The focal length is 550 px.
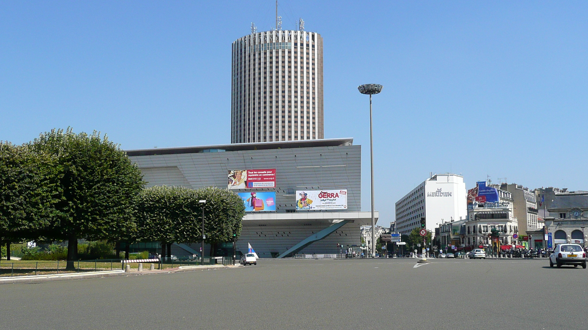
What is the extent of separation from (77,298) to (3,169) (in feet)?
57.6

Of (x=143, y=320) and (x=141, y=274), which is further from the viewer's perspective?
(x=141, y=274)

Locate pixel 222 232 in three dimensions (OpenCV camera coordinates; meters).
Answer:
(-7.61, 7.25, 58.81)

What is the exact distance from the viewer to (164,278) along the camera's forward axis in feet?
91.7

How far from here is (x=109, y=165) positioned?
37.7m

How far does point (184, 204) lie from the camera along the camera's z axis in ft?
191

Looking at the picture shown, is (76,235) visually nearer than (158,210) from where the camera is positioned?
Yes

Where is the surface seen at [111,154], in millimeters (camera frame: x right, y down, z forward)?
(-12496, -695, 38057)

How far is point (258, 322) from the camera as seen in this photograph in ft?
33.0

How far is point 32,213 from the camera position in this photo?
30890 mm

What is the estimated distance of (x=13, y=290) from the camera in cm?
1975

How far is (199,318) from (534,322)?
245 inches

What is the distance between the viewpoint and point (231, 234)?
61.0 m

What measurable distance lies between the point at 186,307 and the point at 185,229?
45.6m

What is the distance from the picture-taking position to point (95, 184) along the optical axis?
1417 inches

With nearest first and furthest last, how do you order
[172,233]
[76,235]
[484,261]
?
[76,235] → [484,261] → [172,233]

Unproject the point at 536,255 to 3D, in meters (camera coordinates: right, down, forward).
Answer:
(31.57, 11.84, 70.92)

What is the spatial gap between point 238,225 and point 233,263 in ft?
40.5

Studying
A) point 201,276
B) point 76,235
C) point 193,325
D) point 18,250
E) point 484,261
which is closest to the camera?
point 193,325

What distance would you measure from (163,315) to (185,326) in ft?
6.20

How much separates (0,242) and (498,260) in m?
40.4

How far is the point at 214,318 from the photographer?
422 inches

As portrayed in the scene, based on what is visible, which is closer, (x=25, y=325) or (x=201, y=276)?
(x=25, y=325)
